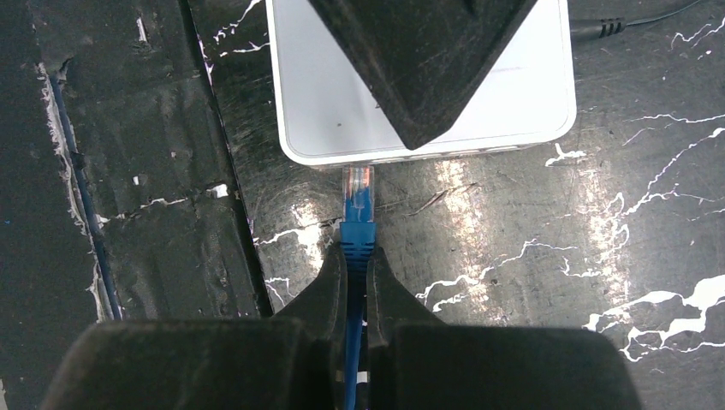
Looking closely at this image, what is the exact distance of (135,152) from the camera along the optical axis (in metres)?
0.159

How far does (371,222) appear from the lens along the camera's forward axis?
12.9cm

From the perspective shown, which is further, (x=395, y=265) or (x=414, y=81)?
(x=395, y=265)

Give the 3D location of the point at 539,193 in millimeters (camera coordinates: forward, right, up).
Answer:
(149, 72, 4)

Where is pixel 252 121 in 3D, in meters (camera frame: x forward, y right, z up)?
(0.154, -0.046, 0.035)

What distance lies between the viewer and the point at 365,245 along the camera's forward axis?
129 mm

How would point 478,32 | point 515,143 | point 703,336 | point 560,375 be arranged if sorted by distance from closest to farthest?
point 560,375 < point 478,32 < point 515,143 < point 703,336

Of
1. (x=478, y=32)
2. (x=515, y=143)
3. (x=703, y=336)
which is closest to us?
(x=478, y=32)

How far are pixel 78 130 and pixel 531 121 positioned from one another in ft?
0.600

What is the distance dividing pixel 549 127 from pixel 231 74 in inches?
4.90

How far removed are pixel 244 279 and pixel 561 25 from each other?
0.154 meters

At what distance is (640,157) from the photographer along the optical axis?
0.147 metres

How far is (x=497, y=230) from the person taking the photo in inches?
5.91

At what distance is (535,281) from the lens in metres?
0.150

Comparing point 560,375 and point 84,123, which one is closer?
point 560,375

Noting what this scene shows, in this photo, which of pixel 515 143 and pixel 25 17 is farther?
pixel 25 17

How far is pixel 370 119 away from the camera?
0.129 meters

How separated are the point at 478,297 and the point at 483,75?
10.0 cm

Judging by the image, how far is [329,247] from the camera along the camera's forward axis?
0.496 feet

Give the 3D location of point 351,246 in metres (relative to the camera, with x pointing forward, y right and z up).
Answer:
(0.128, -0.004, -0.014)

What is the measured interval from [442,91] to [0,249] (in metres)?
0.195

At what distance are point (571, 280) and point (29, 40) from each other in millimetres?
247

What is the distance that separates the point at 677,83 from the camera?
146 millimetres
